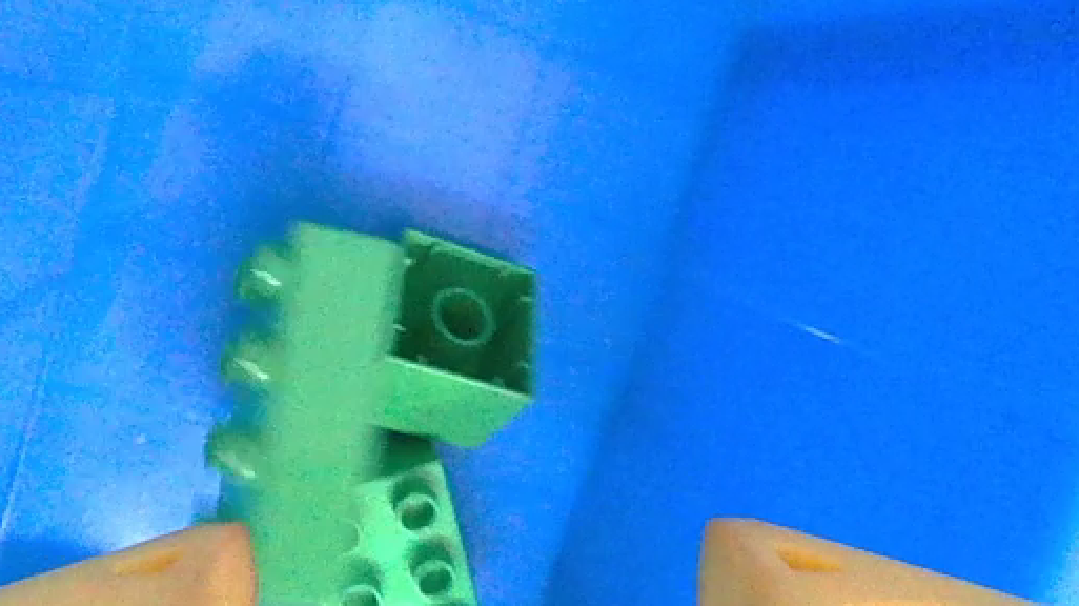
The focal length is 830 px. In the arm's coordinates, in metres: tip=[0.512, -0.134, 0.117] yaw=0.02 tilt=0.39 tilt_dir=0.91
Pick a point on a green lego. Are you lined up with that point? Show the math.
Green lego: at (459, 371)
Going straight down, the gripper lands at: (384, 392)
Gap right in the image ~ 0.017 m
Gap up in the image ~ 0.001 m
Image right, in the arm's axes = (cos(yaw), sin(yaw)) = (cos(0.02), sin(0.02)) = (1.000, 0.020)
Image up, in the arm's axes = (-sin(yaw), cos(yaw)) = (-0.020, 1.000)
Move = gap right * image right + gap up * image up = 0.017 * (1.000, 0.020) + 0.001 * (-0.020, 1.000) = (0.017, 0.001) m
Target = tip + move = (0.512, -0.134) + (0.017, 0.001) = (0.529, -0.133) m
Distance to move = sqrt(0.017**2 + 0.001**2) = 0.017 m
Lined up (within 0.02 m)? 0.017 < 0.02, so yes
